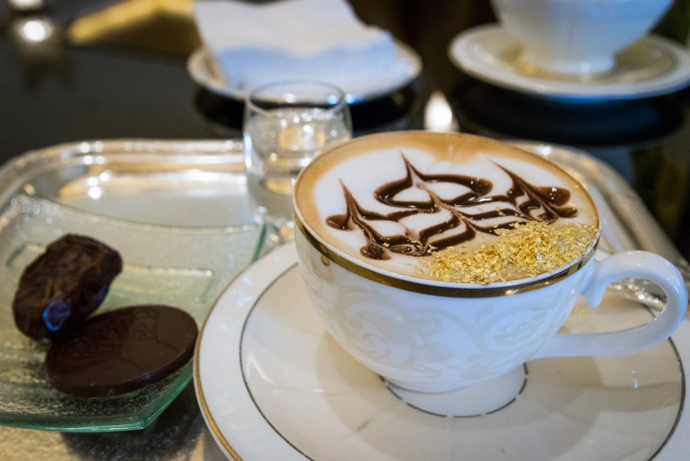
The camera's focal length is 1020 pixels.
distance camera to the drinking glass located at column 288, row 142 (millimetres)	441
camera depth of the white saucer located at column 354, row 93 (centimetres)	53
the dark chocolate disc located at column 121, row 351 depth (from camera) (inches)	13
